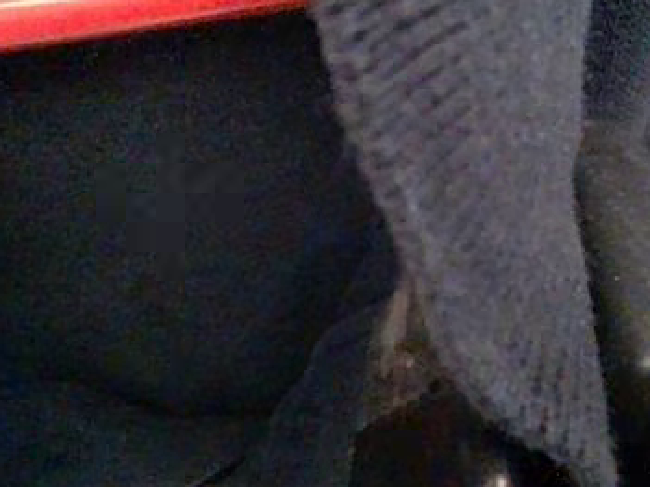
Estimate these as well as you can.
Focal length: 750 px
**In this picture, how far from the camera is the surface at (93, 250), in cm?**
11.1 cm.

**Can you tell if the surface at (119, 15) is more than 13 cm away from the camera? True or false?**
False.

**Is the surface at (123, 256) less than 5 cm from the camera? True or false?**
False.

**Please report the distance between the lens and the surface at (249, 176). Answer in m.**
0.104 m.

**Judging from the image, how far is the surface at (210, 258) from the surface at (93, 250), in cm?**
1.6 cm.

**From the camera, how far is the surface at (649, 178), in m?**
0.070 m.

